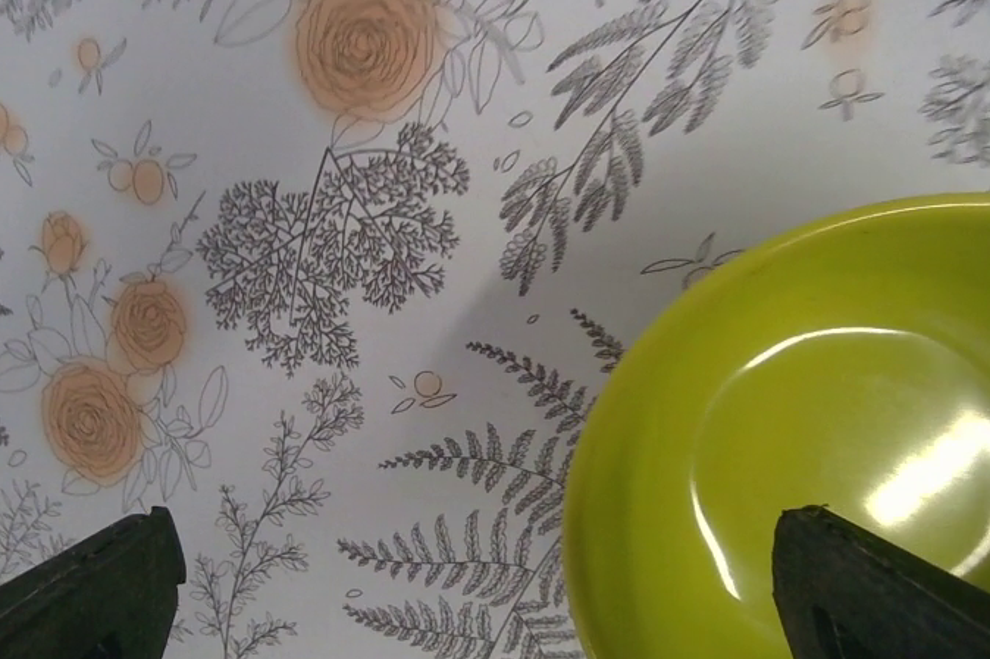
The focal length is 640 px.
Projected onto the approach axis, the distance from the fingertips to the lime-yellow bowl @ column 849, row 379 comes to 0.048 m.
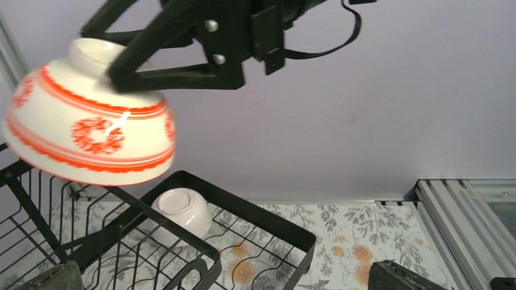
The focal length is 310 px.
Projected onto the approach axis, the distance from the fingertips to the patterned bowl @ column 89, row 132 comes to 0.088 m.
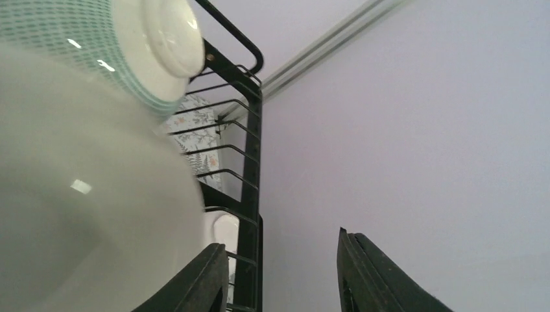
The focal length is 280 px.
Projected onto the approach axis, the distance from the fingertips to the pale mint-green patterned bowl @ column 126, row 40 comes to 0.065 m.
